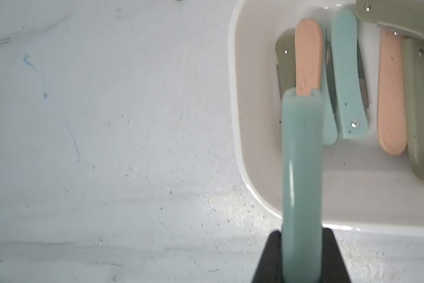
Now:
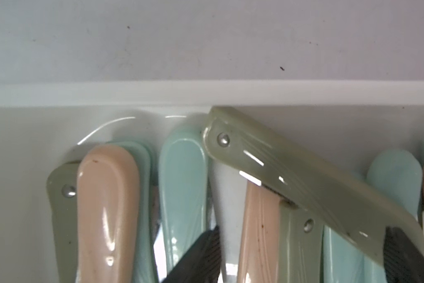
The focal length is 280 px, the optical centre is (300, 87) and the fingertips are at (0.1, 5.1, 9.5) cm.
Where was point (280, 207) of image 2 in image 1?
[401, 44]
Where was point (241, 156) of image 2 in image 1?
[378, 14]
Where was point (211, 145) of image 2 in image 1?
[360, 11]
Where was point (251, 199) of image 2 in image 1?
[383, 44]
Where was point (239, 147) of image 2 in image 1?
[377, 9]
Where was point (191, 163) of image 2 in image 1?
[348, 29]
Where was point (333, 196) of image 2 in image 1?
out of view
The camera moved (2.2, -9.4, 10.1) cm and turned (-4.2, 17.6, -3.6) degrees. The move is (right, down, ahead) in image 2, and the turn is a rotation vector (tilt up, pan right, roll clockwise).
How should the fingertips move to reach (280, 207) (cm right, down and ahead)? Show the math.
In image 1: (401, 44)
Lens distortion: small, but non-square pixels can throw off triangulation
Depth by eye ≈ 12.8 cm
Right of the camera ≈ -1.0 cm
Down from the camera ≈ 5.2 cm
From the fingertips = (right, down, depth) - fingertips = (-1.0, 5.2, 12.8) - (0.1, 5.1, 9.5) = (-1.1, 0.1, 3.3) cm
Between the fingers? no
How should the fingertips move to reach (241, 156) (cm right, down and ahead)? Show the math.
In image 1: (378, 14)
Lens distortion: small, but non-square pixels can throw off triangulation
Depth by eye ≈ 12.1 cm
Right of the camera ≈ -2.6 cm
Down from the camera ≈ 2.8 cm
From the fingertips = (right, down, depth) - fingertips = (-2.6, 2.8, 12.1) - (0.1, 5.1, 9.5) = (-2.7, -2.3, 2.6) cm
Between the fingers? no
